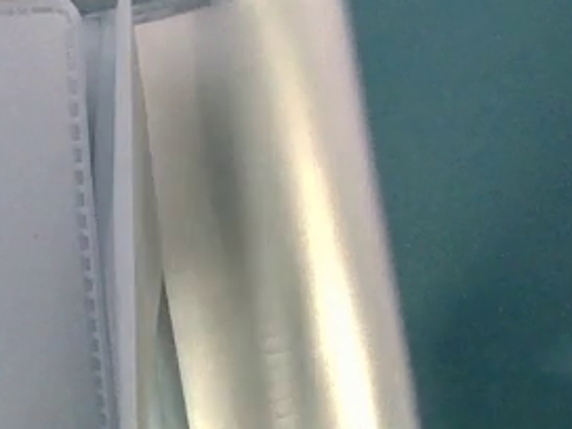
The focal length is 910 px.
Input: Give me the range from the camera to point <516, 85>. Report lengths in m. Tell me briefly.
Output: Maybe 0.13m.
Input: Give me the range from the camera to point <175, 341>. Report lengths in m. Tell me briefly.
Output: Maybe 0.11m.
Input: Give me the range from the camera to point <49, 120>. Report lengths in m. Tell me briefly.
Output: Maybe 0.10m.
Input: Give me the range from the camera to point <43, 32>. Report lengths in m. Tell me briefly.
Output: Maybe 0.10m.
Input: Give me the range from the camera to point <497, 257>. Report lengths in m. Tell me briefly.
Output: Maybe 0.13m.
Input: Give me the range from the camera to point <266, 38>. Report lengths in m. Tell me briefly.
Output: Maybe 0.11m.
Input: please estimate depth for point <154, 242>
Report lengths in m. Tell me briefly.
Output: 0.11m from the camera.
